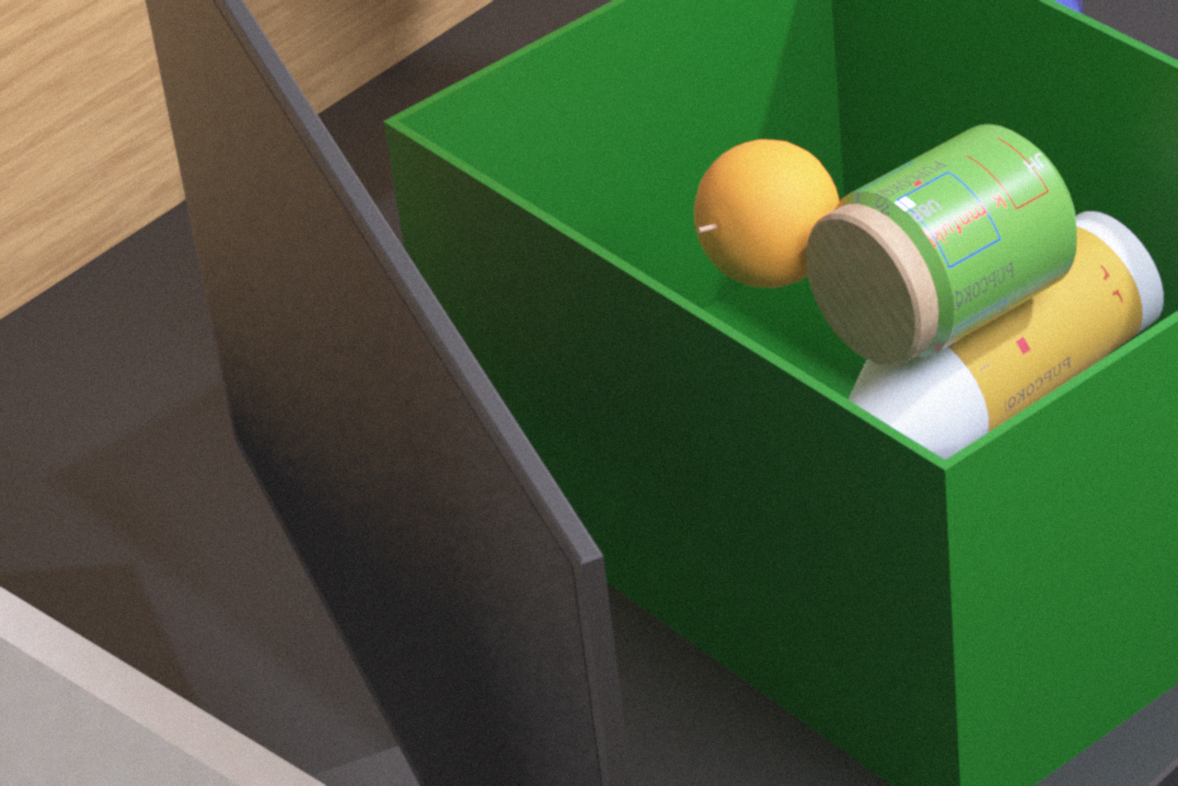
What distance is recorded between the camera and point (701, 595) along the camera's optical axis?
175.4cm

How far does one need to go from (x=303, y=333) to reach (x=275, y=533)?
1.216 ft

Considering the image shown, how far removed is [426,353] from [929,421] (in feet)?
1.601

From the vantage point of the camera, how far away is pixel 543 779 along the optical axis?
4.382 feet

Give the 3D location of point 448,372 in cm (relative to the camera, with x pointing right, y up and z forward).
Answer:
(-5.0, 0.7, 127.3)

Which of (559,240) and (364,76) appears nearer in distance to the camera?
(559,240)

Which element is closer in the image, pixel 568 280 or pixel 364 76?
pixel 568 280

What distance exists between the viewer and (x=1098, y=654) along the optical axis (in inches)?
65.76

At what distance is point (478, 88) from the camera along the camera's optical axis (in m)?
1.811

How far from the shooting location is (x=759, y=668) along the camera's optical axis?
68.58 inches

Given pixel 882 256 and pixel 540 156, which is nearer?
pixel 882 256

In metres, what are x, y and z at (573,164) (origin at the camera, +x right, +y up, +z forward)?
(-0.008, 0.120, 1.881)

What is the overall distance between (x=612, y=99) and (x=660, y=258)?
116 mm

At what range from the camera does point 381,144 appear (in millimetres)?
2169

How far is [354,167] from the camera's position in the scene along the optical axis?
2152mm

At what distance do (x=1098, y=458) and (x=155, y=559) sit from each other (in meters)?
0.538

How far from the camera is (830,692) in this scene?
1.697 metres

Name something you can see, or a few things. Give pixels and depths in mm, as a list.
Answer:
- jar [941,246]: 1673 mm
